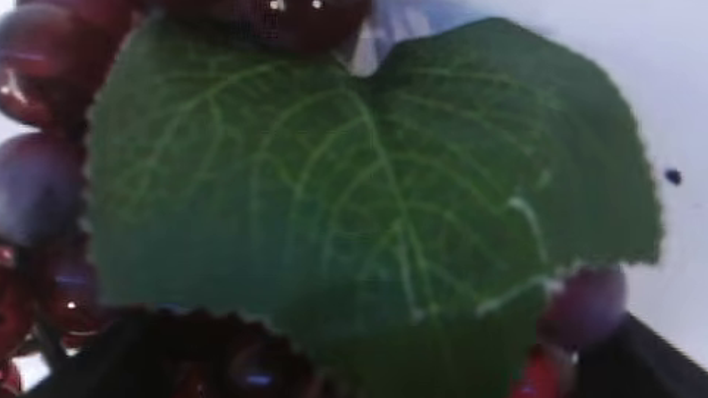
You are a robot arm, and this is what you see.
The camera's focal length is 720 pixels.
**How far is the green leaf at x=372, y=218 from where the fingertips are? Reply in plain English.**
Right now, the green leaf at x=372, y=218 is 4.7 centimetres from the gripper tips.

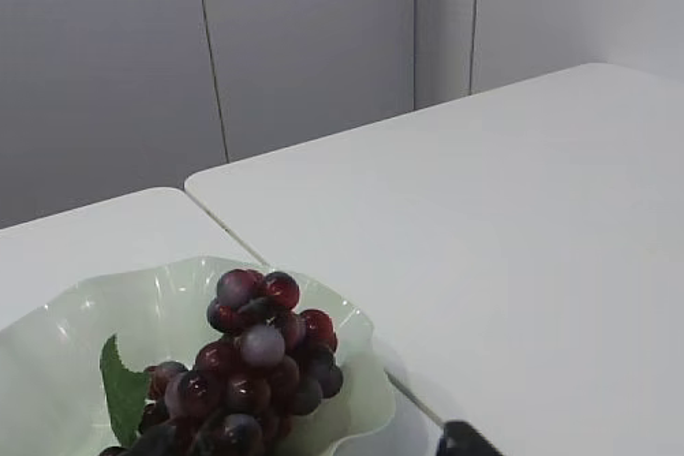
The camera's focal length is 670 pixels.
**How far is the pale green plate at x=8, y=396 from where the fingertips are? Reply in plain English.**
Right now, the pale green plate at x=8, y=396 is 28.7 centimetres from the gripper tips.

